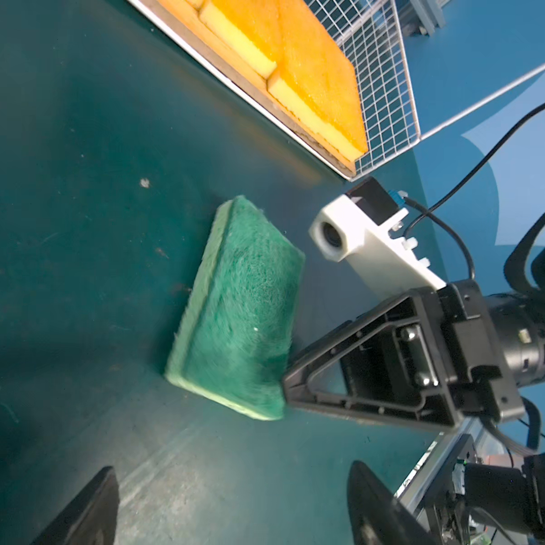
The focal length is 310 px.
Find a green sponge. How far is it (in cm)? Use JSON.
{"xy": [228, 356], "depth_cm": 16.2}
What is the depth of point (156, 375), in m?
0.152
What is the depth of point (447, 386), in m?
0.145
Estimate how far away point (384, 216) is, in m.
0.184
